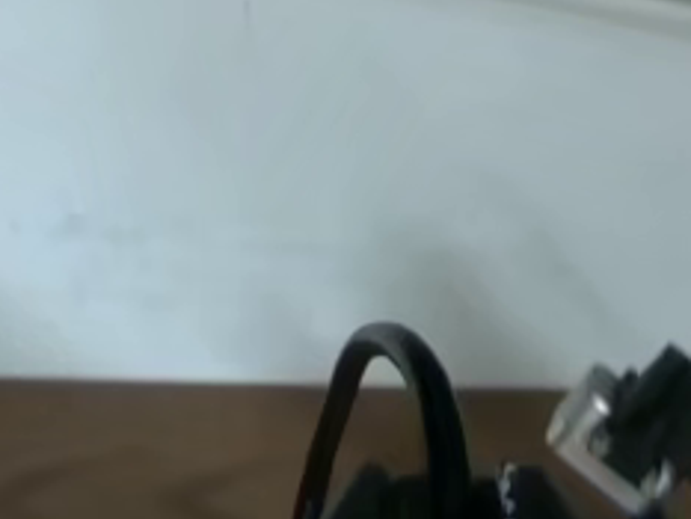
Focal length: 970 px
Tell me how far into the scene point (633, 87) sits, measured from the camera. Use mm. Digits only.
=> 645
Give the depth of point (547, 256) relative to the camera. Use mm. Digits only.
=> 740
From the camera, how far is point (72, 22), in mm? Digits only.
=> 554
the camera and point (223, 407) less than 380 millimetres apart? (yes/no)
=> No.
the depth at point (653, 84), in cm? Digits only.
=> 64.6
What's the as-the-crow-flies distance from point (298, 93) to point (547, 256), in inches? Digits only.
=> 9.8
